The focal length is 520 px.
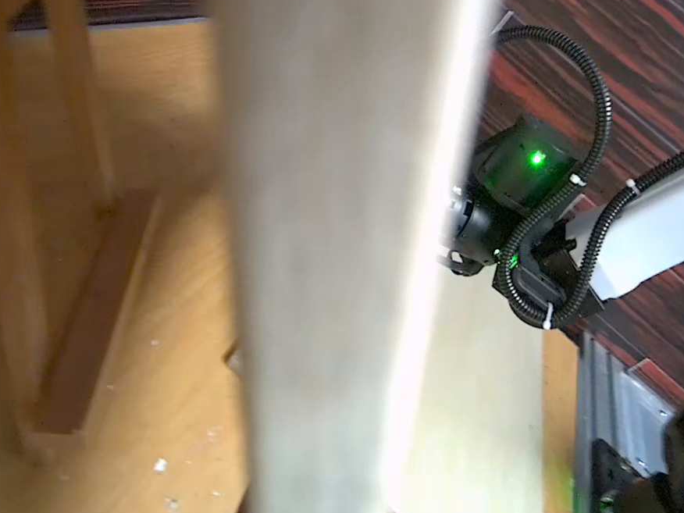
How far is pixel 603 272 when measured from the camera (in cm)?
43.0

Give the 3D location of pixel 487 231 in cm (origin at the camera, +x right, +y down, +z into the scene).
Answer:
(11.7, -2.1, 44.3)

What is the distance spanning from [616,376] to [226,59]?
855mm

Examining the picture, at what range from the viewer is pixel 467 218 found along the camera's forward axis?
43.8 cm

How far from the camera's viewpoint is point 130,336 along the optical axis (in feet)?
1.217

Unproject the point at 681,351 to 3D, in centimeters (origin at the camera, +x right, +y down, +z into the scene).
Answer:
(46.7, 11.8, 79.7)

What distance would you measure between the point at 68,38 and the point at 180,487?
0.260m

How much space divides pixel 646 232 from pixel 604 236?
2.8 cm

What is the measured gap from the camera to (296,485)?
2.14 inches

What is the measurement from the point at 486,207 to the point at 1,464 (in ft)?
1.215

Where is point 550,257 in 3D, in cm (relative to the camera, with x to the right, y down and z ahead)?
(16.3, -0.2, 43.8)

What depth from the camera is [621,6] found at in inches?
24.98

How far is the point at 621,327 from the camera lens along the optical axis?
81.5 cm

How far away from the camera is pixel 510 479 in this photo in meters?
0.523

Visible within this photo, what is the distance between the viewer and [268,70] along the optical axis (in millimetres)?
42

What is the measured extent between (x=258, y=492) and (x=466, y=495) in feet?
1.530

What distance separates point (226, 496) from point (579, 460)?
423 millimetres

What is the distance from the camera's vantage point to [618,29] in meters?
0.646
